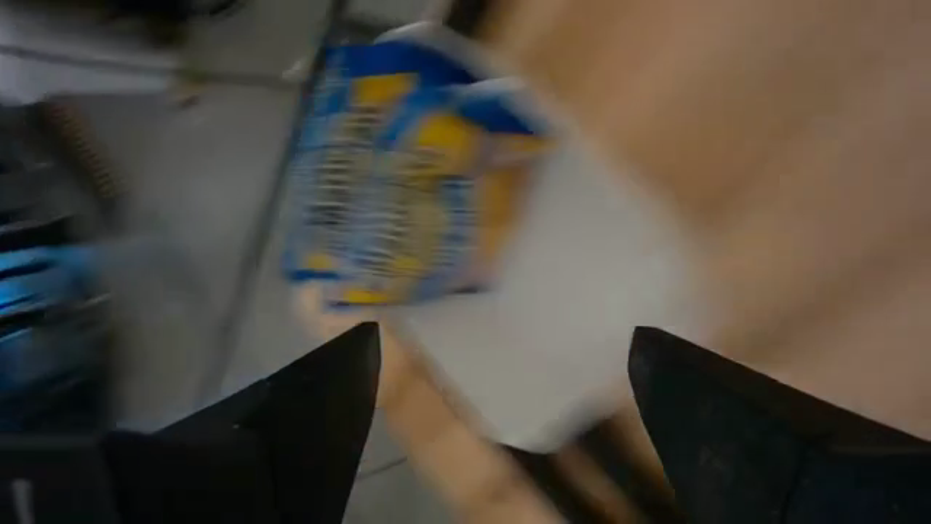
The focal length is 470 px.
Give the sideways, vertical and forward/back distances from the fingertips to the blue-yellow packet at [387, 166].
Move 4.8 cm to the left, 2.5 cm up and 12.2 cm forward.
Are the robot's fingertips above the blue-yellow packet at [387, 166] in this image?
No.
